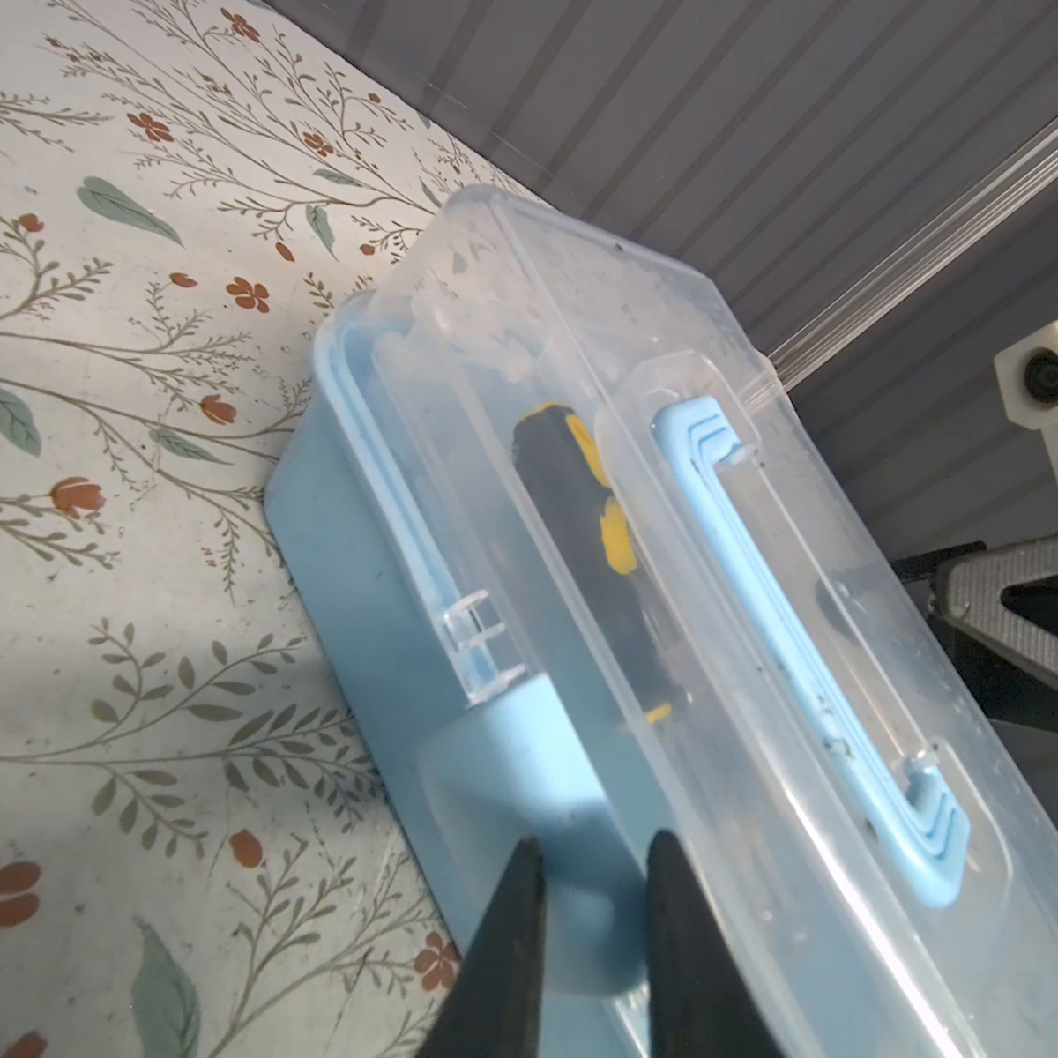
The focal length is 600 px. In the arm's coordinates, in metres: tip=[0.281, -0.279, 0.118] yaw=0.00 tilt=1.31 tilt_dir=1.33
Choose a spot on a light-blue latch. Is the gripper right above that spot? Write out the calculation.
Light-blue latch: at (572, 787)
Spot straight below the gripper: (315, 973)
Offset right in the picture ≈ -0.001 m
Offset up in the picture ≈ 0.013 m
Picture right, in the arm's axes = (cos(yaw), sin(yaw)) = (cos(0.00), sin(0.00)) = (1.000, 0.000)
Picture up, in the arm's axes = (-sin(yaw), cos(yaw)) = (0.000, 1.000)
Move = offset right × picture right + offset up × picture up = -0.001 × (1.000, 0.000) + 0.013 × (0.000, 1.000) = (-0.001, 0.013) m
New position = tip + move = (0.281, -0.279) + (-0.001, 0.013) = (0.280, -0.266) m
Length of the move = √((-0.001)² + 0.013²) = 0.013 m
Lined up (within 0.02 m)? 0.013 < 0.02, so yes
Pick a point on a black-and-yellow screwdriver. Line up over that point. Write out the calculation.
Black-and-yellow screwdriver: at (572, 477)
Spot straight below the gripper: (315, 973)
Offset right in the picture ≈ -0.015 m (measured in the arm's xy plane; from this camera angle, the point appears right of the landing spot)
Offset up in the picture ≈ 0.066 m
Picture right, in the arm's axes = (cos(yaw), sin(yaw)) = (cos(0.00), sin(0.00)) = (1.000, 0.000)
Picture up, in the arm's axes = (-sin(yaw), cos(yaw)) = (0.000, 1.000)
Move = offset right × picture right + offset up × picture up = -0.015 × (1.000, 0.000) + 0.066 × (0.000, 1.000) = (-0.015, 0.066) m
New position = tip + move = (0.281, -0.279) + (-0.015, 0.066) = (0.266, -0.213) m
Length of the move = √((-0.015)² + 0.066²) = 0.068 m
Lined up to begin with (within 0.02 m)? 0.068 ≥ 0.02, so no
